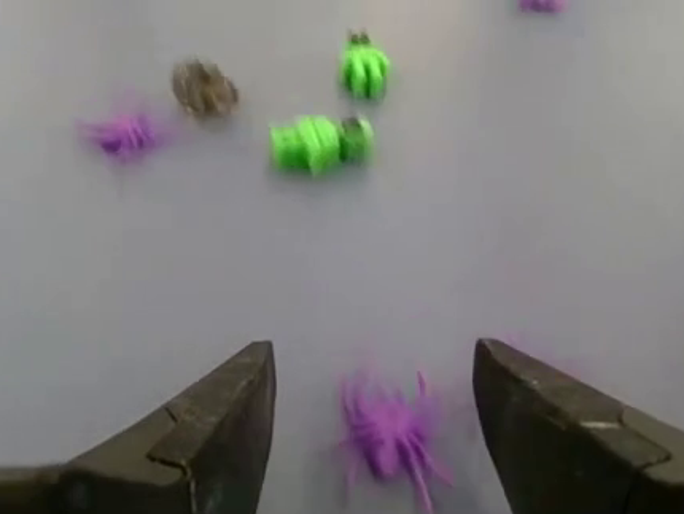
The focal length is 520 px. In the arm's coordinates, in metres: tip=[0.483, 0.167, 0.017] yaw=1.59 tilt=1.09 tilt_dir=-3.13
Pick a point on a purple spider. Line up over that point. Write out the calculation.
Purple spider: at (392, 433)
Going straight down, the gripper lands at: (366, 412)
Offset right in the picture ~ 0.005 m
Offset up in the picture ~ -0.005 m
Picture right, in the arm's axes = (cos(yaw), sin(yaw)) = (cos(1.59), sin(1.59)) = (-0.019, 1.000)
Picture up, in the arm's axes = (-sin(yaw), cos(yaw)) = (-1.000, -0.019)
Move = offset right * picture right + offset up * picture up = 0.005 * (-0.019, 1.000) + (-0.005) * (-1.000, -0.019) = (0.005, 0.005) m
New position = tip + move = (0.483, 0.167) + (0.005, 0.005) = (0.488, 0.172) m
Distance to move = sqrt(0.005**2 + 0.005**2) = 0.007 m
Lined up before the move (within 0.02 m)? 0.007 < 0.02, so yes
